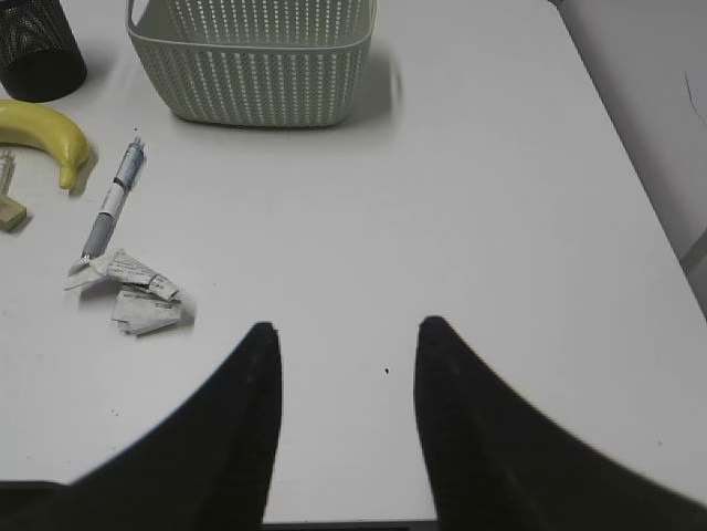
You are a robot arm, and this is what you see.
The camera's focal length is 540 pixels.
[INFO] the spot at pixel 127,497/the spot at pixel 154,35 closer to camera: spot at pixel 127,497
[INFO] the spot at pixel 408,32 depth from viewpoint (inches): 24
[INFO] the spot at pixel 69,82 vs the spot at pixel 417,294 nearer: spot at pixel 417,294
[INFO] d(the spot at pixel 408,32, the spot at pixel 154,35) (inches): 11
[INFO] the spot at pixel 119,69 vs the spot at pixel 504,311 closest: spot at pixel 504,311
